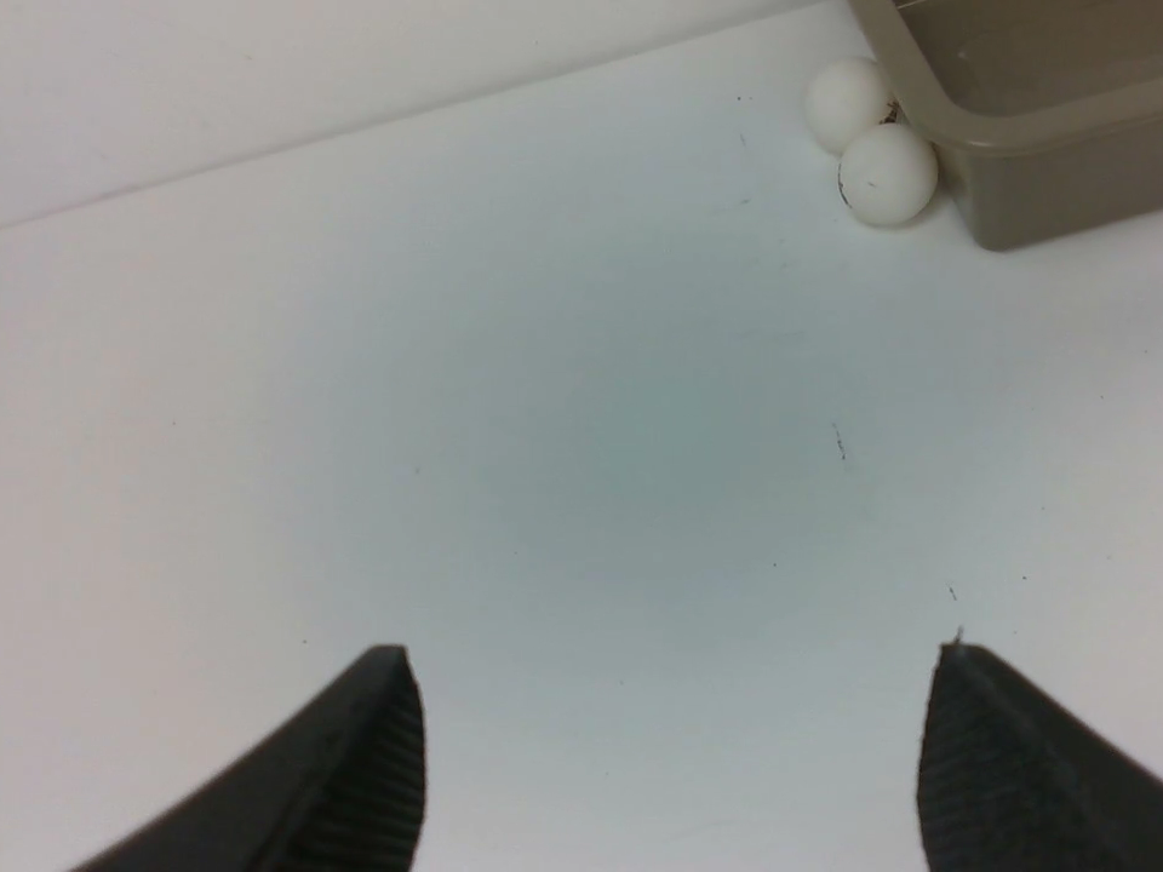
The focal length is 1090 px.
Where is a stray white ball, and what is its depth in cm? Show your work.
Position in the image: (888, 171)
Opposite edges: (859, 136), (916, 212)
Span in the image = sqrt((916 - 859)^2 + (212 - 136)^2) = 95 px
Real span: about 3.8 cm
Depth = focal length * real span / span in the image = 1090 * 3.8 / 95 = 43.6 cm
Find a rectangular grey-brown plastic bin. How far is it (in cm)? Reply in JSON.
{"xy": [1104, 110], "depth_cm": 35.1}
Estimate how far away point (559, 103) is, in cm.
54.1
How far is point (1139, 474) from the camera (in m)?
0.377
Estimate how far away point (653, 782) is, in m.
0.347
